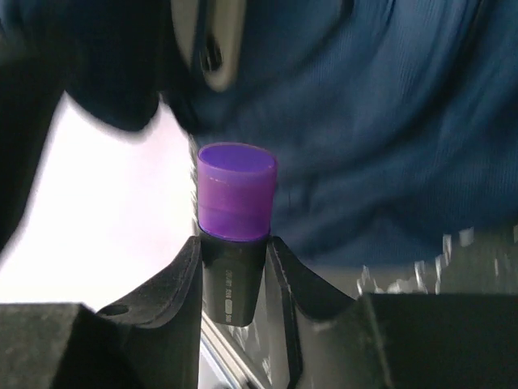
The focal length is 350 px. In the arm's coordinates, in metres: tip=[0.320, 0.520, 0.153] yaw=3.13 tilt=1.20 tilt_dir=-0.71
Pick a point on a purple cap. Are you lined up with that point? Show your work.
Purple cap: at (235, 165)
Spot straight below the gripper: (224, 239)
Error right in the image ≈ 0.030 m
Error up in the image ≈ 0.036 m
Image right, in the arm's axes = (cos(yaw), sin(yaw)) = (cos(3.13), sin(3.13)) = (-1.000, 0.012)
Image up, in the arm's axes = (-sin(yaw), cos(yaw)) = (-0.012, -1.000)
Move = error right · image right + error up · image up = 0.030 · (-1.000, 0.012) + 0.036 · (-0.012, -1.000) = (-0.030, -0.036) m
Target = tip + move = (0.320, 0.520) + (-0.030, -0.036) = (0.290, 0.484) m
Length of the move = √((-0.030)² + (-0.036)²) = 0.047 m
Lined up (within 0.02 m)? 0.047 ≥ 0.02, so no
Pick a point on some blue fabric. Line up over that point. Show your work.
Blue fabric: at (407, 170)
Spot straight below the gripper: (224, 239)
Error right in the image ≈ 0.045 m
Error up in the image ≈ 0.032 m
Image right, in the arm's axes = (cos(yaw), sin(yaw)) = (cos(3.13), sin(3.13)) = (-1.000, 0.012)
Image up, in the arm's axes = (-sin(yaw), cos(yaw)) = (-0.012, -1.000)
Move = error right · image right + error up · image up = 0.045 · (-1.000, 0.012) + 0.032 · (-0.012, -1.000) = (-0.045, -0.031) m
Target = tip + move = (0.320, 0.520) + (-0.045, -0.031) = (0.275, 0.489) m
Length of the move = √((-0.045)² + (-0.031)²) = 0.055 m
Already lined up (within 0.02 m)? 0.055 ≥ 0.02, so no
